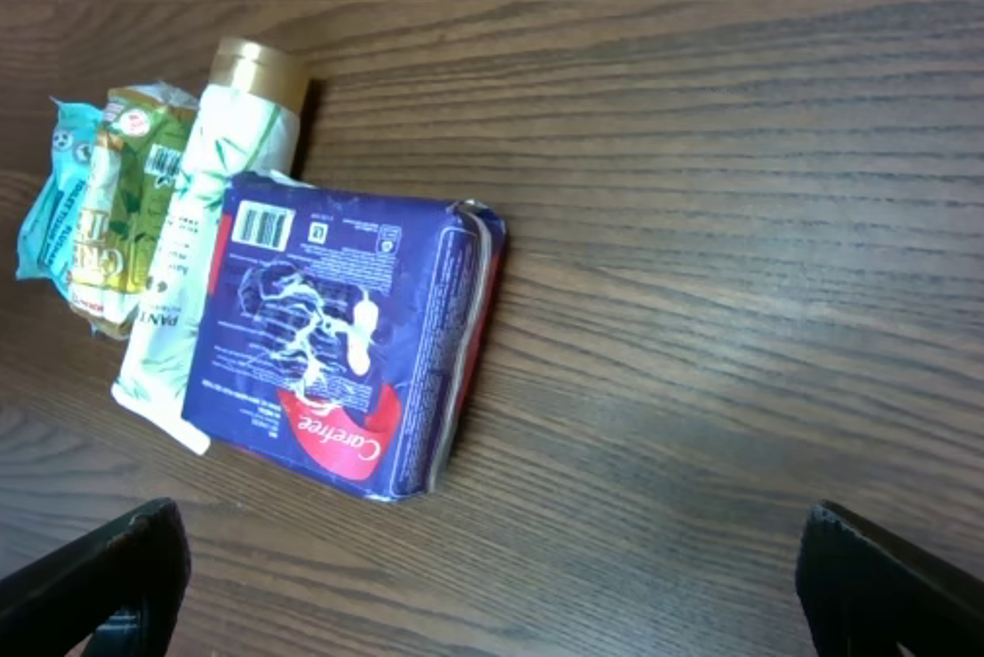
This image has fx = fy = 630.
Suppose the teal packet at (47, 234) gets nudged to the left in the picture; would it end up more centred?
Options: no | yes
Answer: no
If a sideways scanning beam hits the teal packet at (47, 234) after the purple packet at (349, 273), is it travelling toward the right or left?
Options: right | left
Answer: left
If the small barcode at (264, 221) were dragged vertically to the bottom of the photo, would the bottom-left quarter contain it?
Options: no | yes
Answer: yes
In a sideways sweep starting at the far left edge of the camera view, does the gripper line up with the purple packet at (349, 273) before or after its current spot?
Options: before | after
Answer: before
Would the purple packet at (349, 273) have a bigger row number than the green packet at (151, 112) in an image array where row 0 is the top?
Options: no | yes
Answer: yes
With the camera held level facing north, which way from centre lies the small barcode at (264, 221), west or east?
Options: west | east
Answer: west
